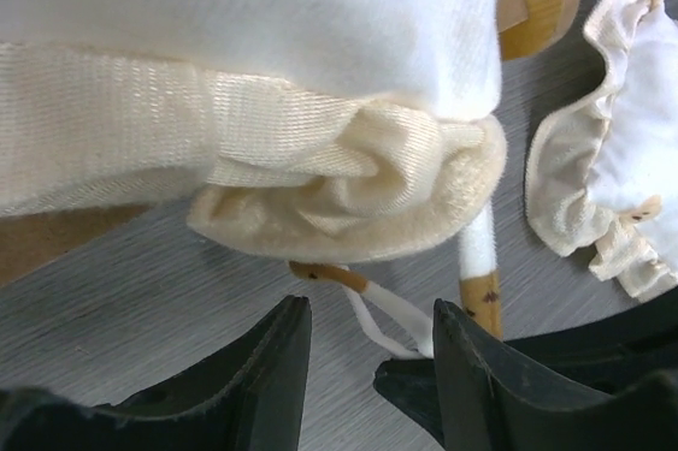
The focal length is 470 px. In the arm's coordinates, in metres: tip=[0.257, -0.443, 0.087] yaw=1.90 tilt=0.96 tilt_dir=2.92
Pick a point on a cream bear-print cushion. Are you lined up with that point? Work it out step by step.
Cream bear-print cushion: at (636, 177)
Where the gripper would land if lowered straight down: (274, 281)
Error right in the image ≈ 0.204 m
Error up in the image ≈ 0.050 m
Image right, in the arm's axes = (cos(yaw), sin(yaw)) = (cos(1.90), sin(1.90)) = (-0.323, 0.946)
Image up, in the arm's axes = (-sin(yaw), cos(yaw)) = (-0.946, -0.323)
Move = error right × image right + error up × image up = 0.204 × (-0.323, 0.946) + 0.050 × (-0.946, -0.323) = (-0.113, 0.177) m
New position = tip + move = (0.257, -0.443) + (-0.113, 0.177) = (0.144, -0.266) m
Distance to move = √((-0.113)² + 0.177²) = 0.210 m
Lined up (within 0.02 m)? 0.210 ≥ 0.02, so no
